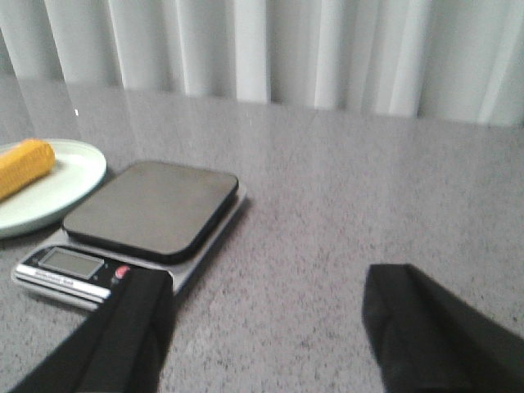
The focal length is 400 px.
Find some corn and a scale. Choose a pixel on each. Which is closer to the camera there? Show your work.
Corn: at (29, 160), depth ~ 49.3 cm
Scale: at (157, 217), depth ~ 38.6 cm
Comparison: 38.6 < 49.3
Closer to the camera: scale
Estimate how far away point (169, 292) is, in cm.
10.3
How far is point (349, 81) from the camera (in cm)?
70.6
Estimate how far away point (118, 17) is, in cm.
75.9
